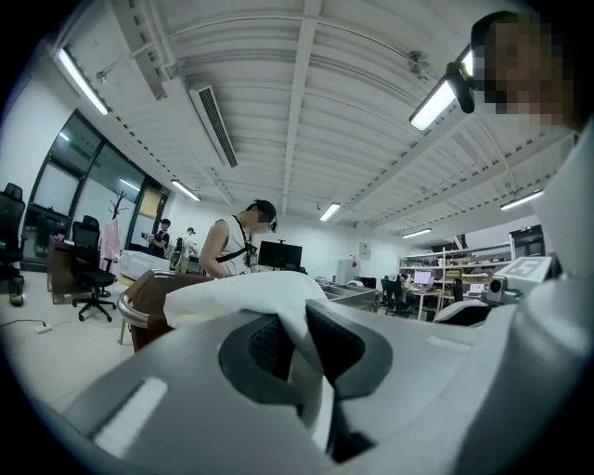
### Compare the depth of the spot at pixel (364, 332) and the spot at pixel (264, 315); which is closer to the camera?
the spot at pixel (364, 332)

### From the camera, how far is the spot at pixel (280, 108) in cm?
165.0 cm

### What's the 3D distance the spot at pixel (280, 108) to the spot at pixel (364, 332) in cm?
254.3 cm

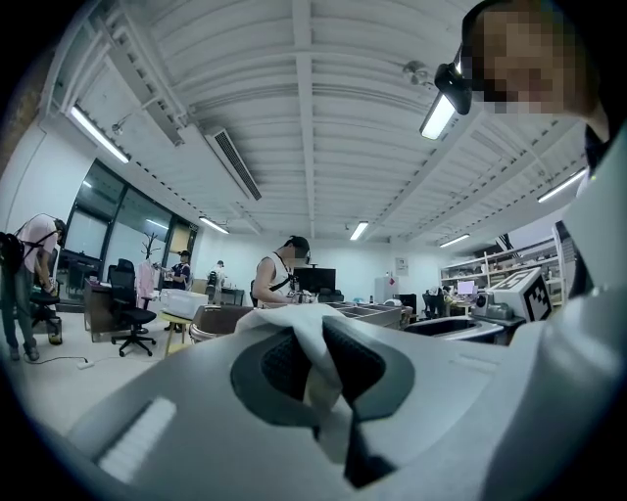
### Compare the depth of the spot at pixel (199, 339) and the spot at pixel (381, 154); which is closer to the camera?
the spot at pixel (199, 339)

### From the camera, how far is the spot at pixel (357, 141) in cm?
192.1 cm

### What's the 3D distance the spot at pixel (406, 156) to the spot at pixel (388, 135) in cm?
53.5 cm

